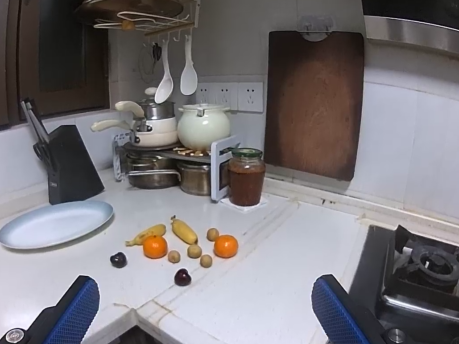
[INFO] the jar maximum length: 15.8 cm
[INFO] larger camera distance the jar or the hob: The jar
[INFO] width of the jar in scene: 9.8 cm
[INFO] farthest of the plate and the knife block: The knife block
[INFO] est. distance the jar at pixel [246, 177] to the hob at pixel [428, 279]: 49.4 cm
